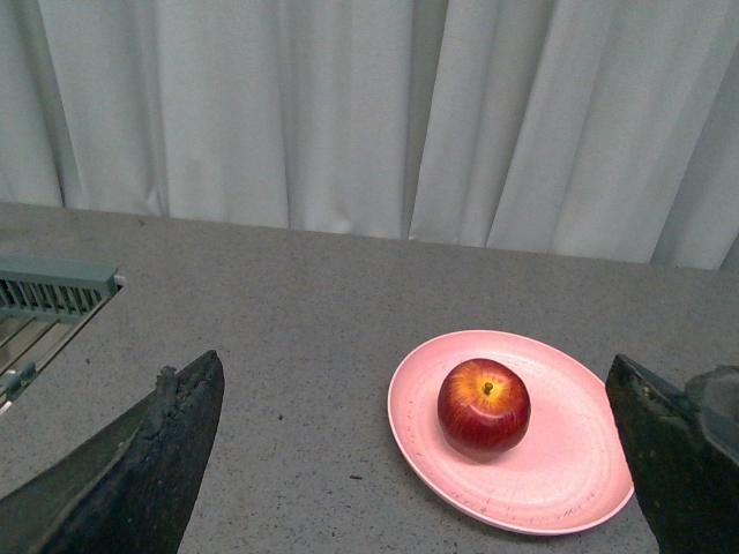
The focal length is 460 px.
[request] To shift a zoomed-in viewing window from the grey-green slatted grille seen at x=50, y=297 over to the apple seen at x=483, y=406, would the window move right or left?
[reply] right
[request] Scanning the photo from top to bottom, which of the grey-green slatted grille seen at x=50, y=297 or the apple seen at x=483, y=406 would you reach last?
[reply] the apple
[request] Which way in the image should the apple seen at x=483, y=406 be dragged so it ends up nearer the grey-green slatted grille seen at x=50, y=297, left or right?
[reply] left
